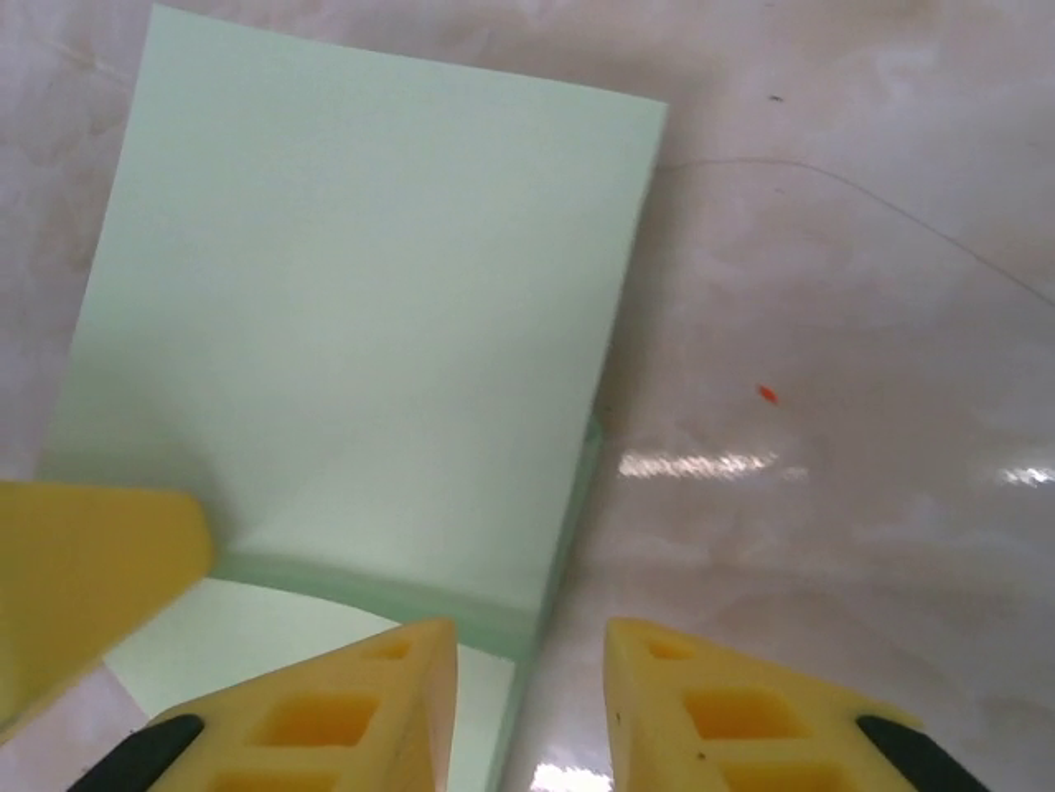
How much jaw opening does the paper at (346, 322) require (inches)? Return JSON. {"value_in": 3.8}
